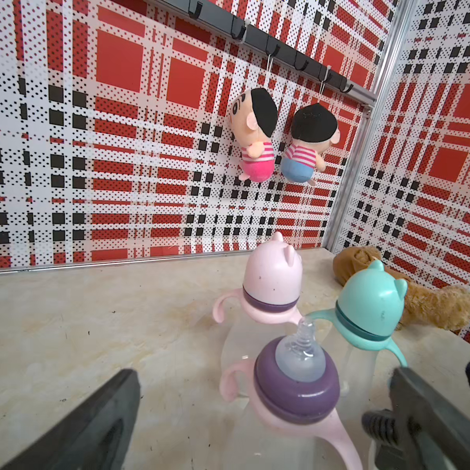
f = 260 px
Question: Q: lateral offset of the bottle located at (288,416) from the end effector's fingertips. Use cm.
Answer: 1.8 cm right

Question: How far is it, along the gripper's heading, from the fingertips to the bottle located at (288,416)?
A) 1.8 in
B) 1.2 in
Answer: A

